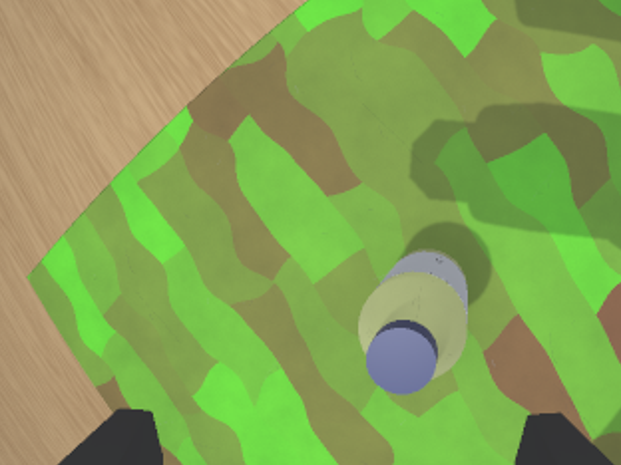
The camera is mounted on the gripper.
Q1. I'm wondering how far the spot at column 54, row 189 is from the spot at column 2, row 68. I need it in meters. Digits only.
A1. 0.444

Q2. Give me the depth of the bottle seen at column 422, row 307. I need it in meters. Digits only.
A2. 0.234

Q3. How far does the camera sit from the spot at column 598, row 76 (meters)? Digits only.
A3. 0.305

Q4. Looking at this photo, is the spot at column 54, row 189 or the spot at column 106, row 215 farther from where the picture was taken?
A4. spot at column 54, row 189

Q5. Can you see whether the spot at column 283, row 356 or the spot at column 2, row 68 is farther from the camera?
A5. spot at column 2, row 68

